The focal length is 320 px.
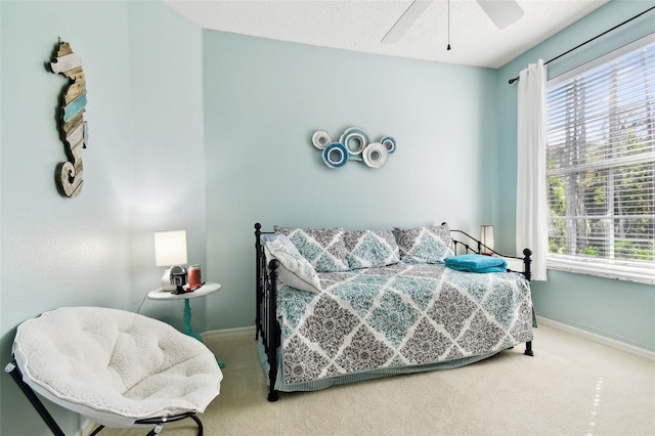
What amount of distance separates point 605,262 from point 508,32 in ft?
7.23

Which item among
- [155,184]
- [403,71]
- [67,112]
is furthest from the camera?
[403,71]

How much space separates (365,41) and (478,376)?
2946 mm

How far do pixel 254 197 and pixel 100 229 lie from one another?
1.29 m

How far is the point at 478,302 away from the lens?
7.17ft

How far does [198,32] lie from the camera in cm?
274

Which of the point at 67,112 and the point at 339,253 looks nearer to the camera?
the point at 67,112

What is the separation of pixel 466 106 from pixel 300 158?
2.03m

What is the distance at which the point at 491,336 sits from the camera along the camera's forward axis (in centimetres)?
222

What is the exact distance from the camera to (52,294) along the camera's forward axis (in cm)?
133

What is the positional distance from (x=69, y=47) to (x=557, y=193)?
12.3ft

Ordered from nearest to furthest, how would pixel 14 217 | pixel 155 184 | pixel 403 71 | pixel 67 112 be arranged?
pixel 14 217 → pixel 67 112 → pixel 155 184 → pixel 403 71

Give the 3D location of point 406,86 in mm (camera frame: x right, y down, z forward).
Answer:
(848, -1406, 3393)

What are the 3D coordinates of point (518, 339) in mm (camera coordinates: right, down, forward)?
(1380, 877, 2295)

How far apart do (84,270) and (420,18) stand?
3014 millimetres

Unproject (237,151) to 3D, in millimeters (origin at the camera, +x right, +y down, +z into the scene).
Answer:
(-812, -598, 2877)

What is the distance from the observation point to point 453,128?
3.56 metres

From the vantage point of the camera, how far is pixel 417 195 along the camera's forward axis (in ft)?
11.2

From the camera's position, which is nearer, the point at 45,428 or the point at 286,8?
the point at 45,428

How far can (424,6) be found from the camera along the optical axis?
1871 millimetres

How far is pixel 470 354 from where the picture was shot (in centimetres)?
215

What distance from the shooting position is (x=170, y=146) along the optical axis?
8.36 ft

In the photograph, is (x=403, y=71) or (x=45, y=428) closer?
(x=45, y=428)
